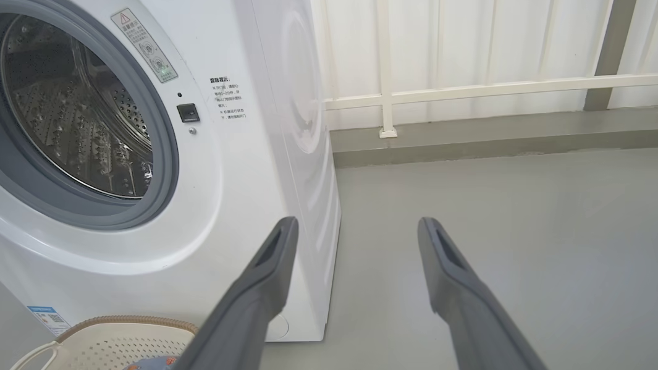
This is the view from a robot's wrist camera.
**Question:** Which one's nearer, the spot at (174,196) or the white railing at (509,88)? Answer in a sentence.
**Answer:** Of the spot at (174,196) and the white railing at (509,88), the one in front from the camera's view is the spot at (174,196).

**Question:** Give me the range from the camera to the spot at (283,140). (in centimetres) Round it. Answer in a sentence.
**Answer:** The estimated depth of the spot at (283,140) from the camera is 40 centimetres.

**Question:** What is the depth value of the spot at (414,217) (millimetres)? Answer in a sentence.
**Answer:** The spot at (414,217) has a depth from the camera of 859 millimetres.

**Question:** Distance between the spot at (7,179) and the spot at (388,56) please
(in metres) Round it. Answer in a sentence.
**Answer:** The spot at (7,179) and the spot at (388,56) are 0.98 metres apart.

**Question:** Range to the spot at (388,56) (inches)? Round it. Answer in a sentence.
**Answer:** Relative to the camera, the spot at (388,56) sits at a depth of 40 inches.

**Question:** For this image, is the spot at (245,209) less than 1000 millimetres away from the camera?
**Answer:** Yes

